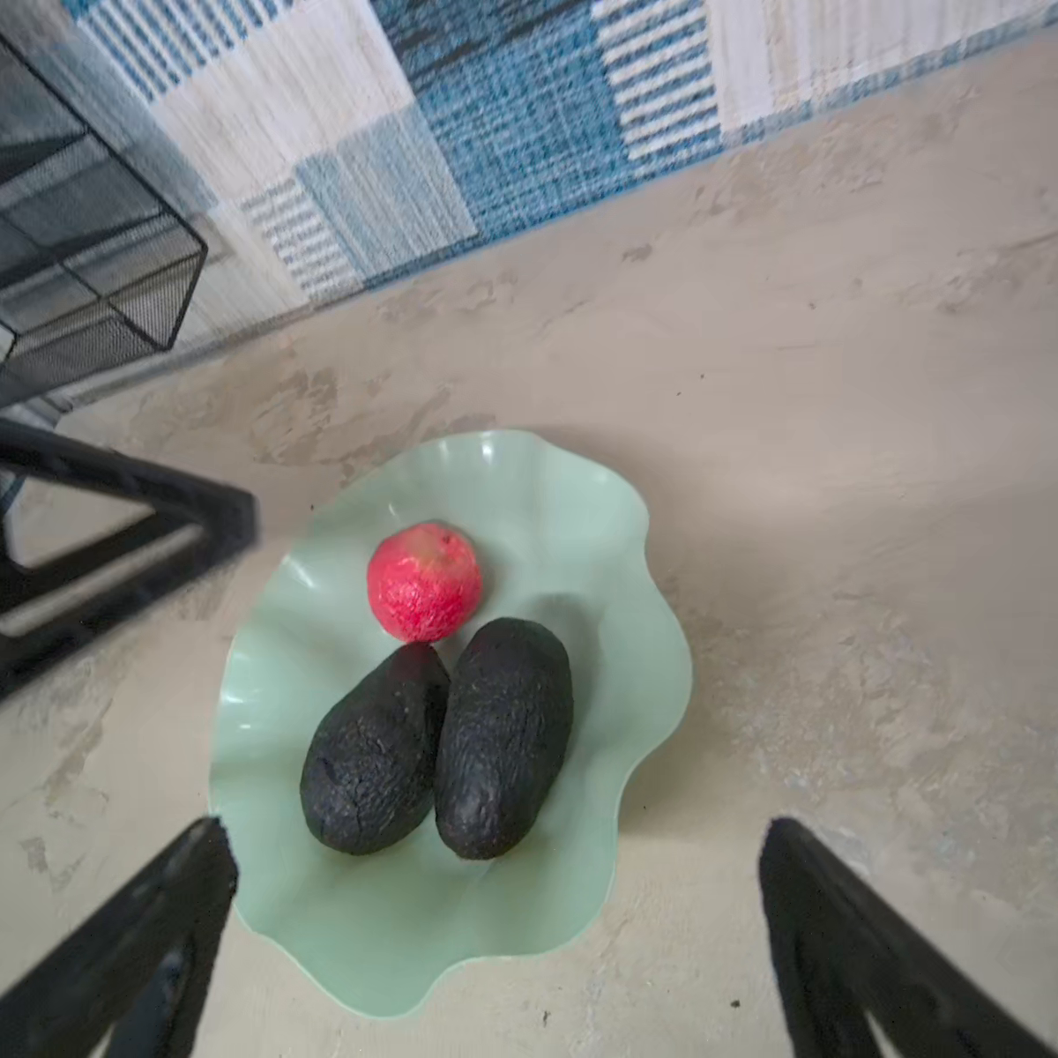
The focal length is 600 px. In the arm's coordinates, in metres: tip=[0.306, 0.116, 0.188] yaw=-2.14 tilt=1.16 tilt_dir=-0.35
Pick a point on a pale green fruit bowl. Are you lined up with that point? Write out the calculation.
Pale green fruit bowl: at (377, 920)
Going straight down, the gripper lands at: (695, 936)
Gap right in the image ≈ -0.107 m
Gap up in the image ≈ 0.006 m
Image right, in the arm's axes = (cos(yaw), sin(yaw)) = (cos(-2.14), sin(-2.14)) = (-0.539, -0.842)
Image up, in the arm's axes = (-sin(yaw), cos(yaw)) = (0.842, -0.539)
Move = gap right * image right + gap up * image up = -0.107 * (-0.539, -0.842) + 0.006 * (0.842, -0.539) = (0.063, 0.087) m
Goal = tip + move = (0.306, 0.116) + (0.063, 0.087) = (0.369, 0.203) m
Distance to move = sqrt(0.063^2 + 0.087^2) = 0.107 m
Lined up (within 0.02 m)? 0.107 >= 0.02, so no
